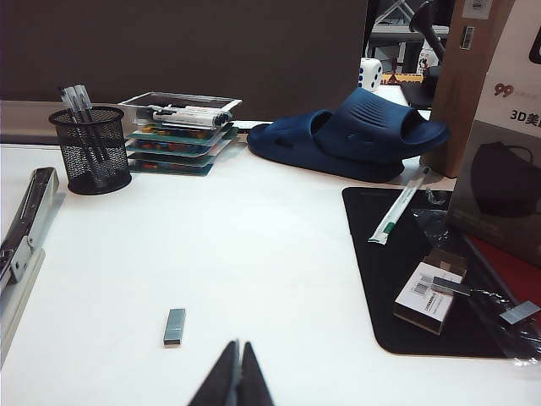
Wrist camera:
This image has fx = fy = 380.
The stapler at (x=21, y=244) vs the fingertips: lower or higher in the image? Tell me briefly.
In the image, the stapler at (x=21, y=244) appears higher than the fingertips.
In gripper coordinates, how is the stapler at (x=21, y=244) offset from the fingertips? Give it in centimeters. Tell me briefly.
It's 23.6 cm left, 14.4 cm down and 22.3 cm forward.
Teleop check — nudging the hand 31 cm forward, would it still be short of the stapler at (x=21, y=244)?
No
